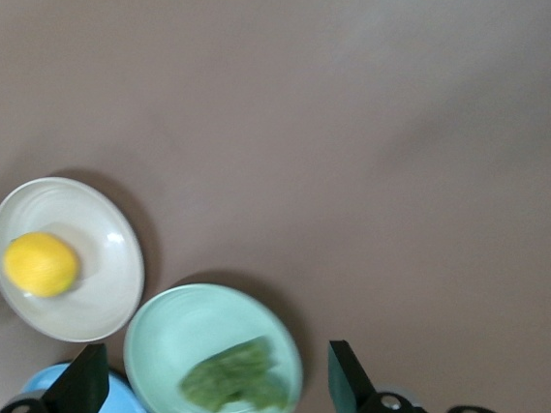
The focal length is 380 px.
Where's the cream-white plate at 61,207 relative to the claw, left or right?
It's left for the cream-white plate at 61,207.
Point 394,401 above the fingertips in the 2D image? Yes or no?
No.
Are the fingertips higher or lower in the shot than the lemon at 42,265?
In the shot, the fingertips appear lower than the lemon at 42,265.
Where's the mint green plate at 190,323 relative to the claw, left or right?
Left, I think.
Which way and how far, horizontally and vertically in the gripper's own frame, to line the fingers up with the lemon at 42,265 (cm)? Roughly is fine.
It's 20 cm left and 3 cm down in the gripper's frame.
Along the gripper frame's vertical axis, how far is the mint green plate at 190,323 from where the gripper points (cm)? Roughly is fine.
You'd move 9 cm down.
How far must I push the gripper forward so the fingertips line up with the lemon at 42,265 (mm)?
Close to 240 mm.
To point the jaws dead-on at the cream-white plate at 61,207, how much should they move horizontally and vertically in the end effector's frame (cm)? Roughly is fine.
You'd move 19 cm left and 3 cm up.
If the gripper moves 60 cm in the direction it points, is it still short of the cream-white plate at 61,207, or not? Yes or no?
No.
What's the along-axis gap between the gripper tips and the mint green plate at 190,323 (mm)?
Approximately 234 mm.
